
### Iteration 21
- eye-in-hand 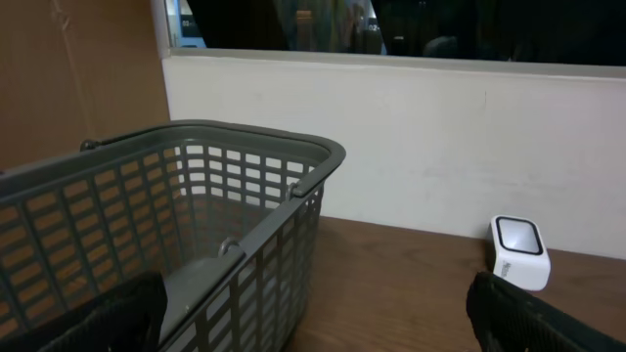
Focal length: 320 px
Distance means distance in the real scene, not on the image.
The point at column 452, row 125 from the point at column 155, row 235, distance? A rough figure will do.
568 mm or so.

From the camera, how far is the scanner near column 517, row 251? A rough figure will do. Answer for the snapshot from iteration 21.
Its depth is about 560 mm.


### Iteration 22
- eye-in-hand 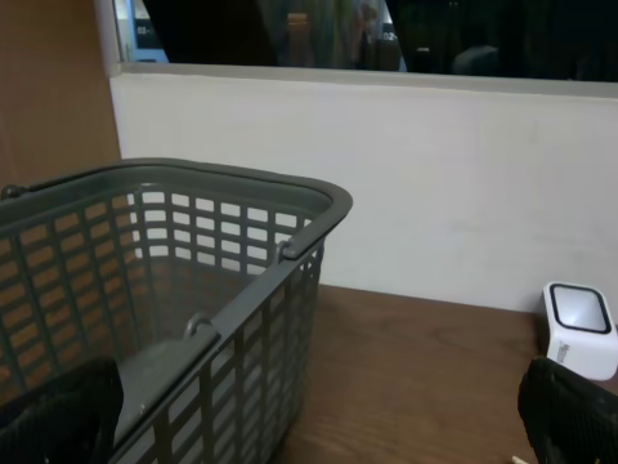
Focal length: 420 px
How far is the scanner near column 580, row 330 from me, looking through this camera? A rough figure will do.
That's 552 mm.

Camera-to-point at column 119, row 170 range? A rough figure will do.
Approximately 468 mm.

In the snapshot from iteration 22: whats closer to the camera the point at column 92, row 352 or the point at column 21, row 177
The point at column 92, row 352 is in front.

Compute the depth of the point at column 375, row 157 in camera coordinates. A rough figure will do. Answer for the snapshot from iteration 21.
Around 691 mm.

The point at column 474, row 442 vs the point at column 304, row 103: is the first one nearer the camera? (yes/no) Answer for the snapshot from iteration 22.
yes

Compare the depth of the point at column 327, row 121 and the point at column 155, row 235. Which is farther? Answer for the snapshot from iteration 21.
The more distant is the point at column 327, row 121.

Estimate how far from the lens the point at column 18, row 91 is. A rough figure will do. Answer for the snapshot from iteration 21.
It's 451 mm away.

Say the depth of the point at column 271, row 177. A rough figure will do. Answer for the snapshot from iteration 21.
486 mm, roughly.

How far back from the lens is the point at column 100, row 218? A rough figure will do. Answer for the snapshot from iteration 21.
About 389 mm.

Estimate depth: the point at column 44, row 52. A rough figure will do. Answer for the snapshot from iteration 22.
Its depth is about 592 mm.

